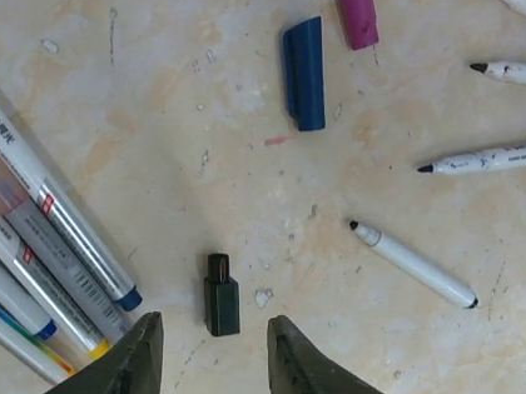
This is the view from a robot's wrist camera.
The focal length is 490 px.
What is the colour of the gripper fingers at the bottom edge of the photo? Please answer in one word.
Black
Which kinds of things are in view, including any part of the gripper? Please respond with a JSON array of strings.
["markers", "marker caps", "small black object", "gripper fingers", "speckled surface"]
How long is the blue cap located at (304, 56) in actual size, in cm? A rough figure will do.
4
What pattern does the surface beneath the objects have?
Mottled with scattered speckles
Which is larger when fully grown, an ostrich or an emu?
An ostrich
